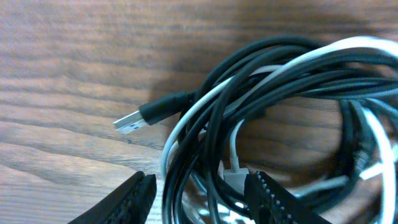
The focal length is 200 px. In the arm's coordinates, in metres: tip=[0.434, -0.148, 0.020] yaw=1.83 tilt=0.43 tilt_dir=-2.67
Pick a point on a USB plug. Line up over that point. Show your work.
USB plug: at (134, 121)
Where the gripper would land: (200, 177)
Gap right in the picture ≈ -0.038 m
Gap up in the picture ≈ 0.028 m
Picture right, in the arm's axes = (cos(yaw), sin(yaw)) = (cos(1.83), sin(1.83)) = (-0.256, 0.967)
Picture up, in the arm's axes = (-sin(yaw), cos(yaw)) = (-0.967, -0.256)
Move = gap right · picture right + gap up · picture up = -0.038 · (-0.256, 0.967) + 0.028 · (-0.967, -0.256) = (-0.017, -0.044) m
Target = tip + move = (0.434, -0.148) + (-0.017, -0.044) = (0.417, -0.192) m
Length of the move = √((-0.017)² + (-0.044)²) = 0.047 m
Lined up before the move (within 0.02 m)? 0.047 ≥ 0.02, so no
